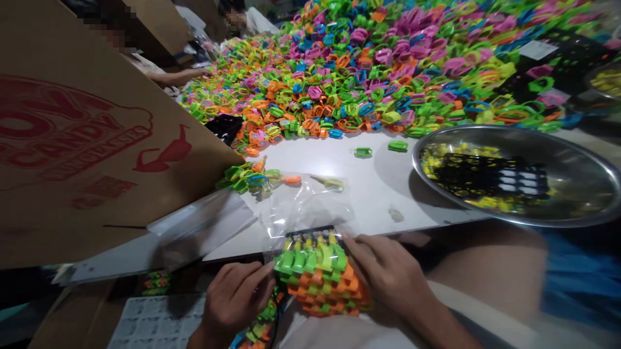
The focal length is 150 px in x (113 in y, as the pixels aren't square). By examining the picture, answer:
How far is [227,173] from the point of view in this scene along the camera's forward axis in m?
0.538

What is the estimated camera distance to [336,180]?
0.459 m

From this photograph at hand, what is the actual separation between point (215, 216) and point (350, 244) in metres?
0.426

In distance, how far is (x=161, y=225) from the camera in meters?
0.493

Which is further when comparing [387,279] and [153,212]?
[153,212]

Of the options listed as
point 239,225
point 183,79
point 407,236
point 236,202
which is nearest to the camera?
point 239,225

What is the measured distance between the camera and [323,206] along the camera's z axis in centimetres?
43.9

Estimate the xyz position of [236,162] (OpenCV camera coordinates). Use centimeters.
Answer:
(-24.6, -6.2, 54.7)

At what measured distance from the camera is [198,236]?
454 mm

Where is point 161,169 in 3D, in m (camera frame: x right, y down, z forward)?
(-0.385, -0.020, 0.405)

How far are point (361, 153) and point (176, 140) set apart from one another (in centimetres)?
54.5

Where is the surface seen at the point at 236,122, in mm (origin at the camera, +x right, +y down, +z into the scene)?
(-263, -263, 578)

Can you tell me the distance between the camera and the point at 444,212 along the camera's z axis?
15.30 inches

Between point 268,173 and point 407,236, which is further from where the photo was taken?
point 407,236

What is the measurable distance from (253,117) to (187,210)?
0.525m

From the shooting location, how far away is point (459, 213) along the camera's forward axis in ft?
1.260

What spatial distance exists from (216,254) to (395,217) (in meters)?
0.498

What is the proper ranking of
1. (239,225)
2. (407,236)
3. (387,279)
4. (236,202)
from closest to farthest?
(387,279) → (239,225) → (236,202) → (407,236)

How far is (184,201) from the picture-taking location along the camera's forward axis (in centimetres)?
52.1

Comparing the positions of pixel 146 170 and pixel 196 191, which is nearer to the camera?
pixel 146 170

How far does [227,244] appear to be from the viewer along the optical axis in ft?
1.403

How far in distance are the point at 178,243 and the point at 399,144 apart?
81.7 cm

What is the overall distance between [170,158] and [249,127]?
0.359 meters
